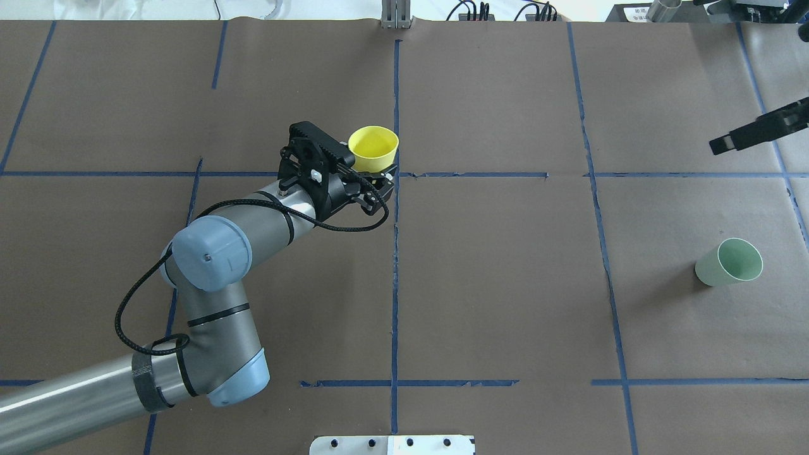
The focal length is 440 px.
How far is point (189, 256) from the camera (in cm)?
45.6
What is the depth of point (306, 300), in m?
0.81
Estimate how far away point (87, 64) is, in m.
0.99
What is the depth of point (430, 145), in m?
0.93
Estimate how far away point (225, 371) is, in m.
0.53
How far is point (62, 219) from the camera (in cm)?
85.7
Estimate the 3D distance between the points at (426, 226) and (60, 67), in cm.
89.1
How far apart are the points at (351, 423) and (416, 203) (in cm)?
41.4
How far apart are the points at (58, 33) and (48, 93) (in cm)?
17.6
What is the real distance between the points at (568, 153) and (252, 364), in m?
0.72
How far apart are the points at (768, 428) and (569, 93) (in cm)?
71.4
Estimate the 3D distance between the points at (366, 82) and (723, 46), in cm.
82.6
